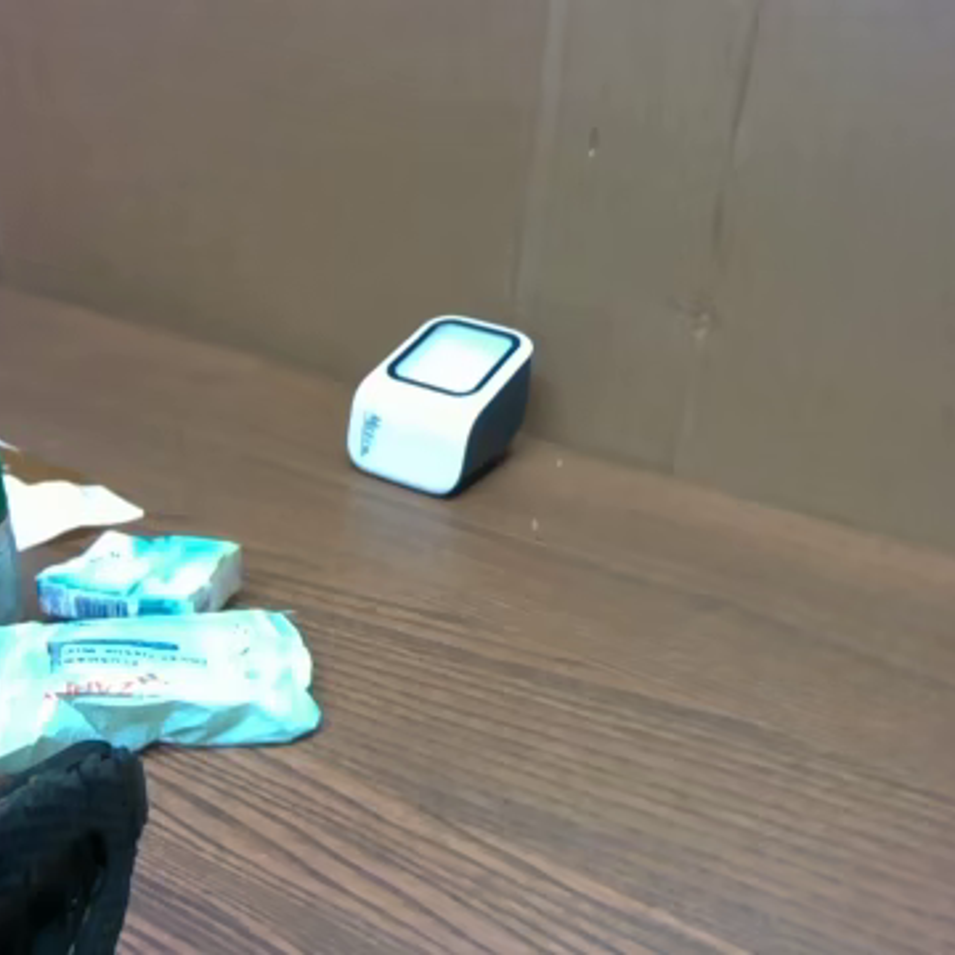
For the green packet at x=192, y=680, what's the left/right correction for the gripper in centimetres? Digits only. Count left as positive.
15.6

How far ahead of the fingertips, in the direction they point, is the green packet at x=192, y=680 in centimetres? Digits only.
20.4

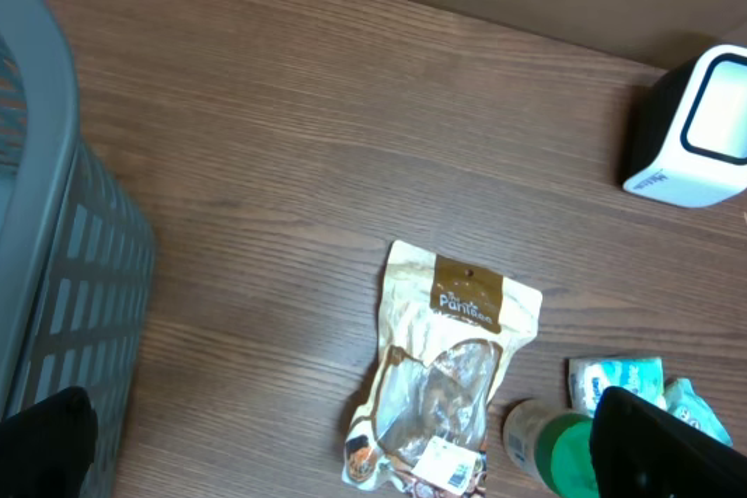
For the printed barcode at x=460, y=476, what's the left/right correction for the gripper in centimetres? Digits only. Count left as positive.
-12.0

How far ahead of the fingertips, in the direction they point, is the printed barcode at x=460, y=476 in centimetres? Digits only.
19.4

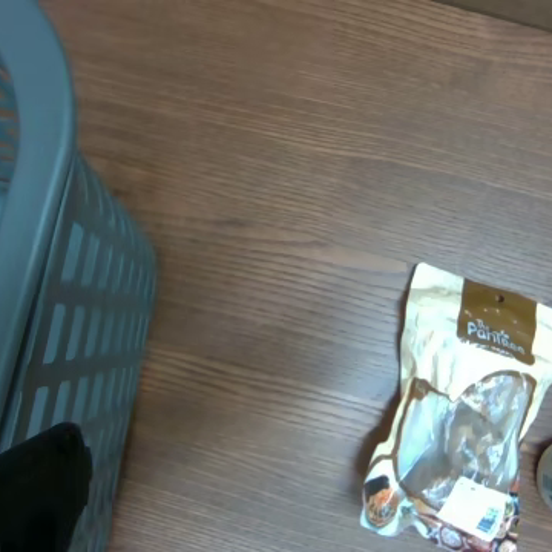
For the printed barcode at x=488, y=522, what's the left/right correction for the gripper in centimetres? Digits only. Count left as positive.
-12.0

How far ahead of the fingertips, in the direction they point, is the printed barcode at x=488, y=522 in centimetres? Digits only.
19.3

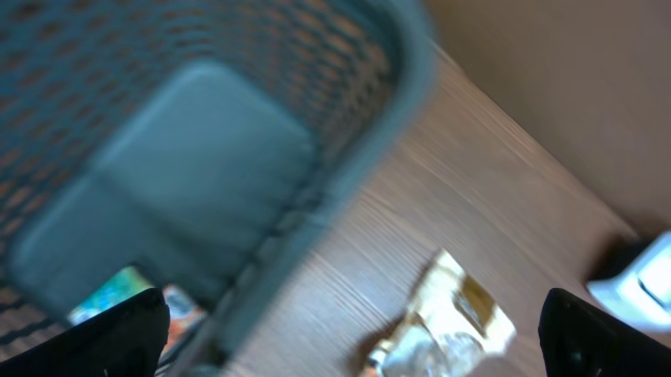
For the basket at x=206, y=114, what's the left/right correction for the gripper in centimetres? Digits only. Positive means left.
17.4

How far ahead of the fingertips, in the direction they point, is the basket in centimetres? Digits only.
37.6

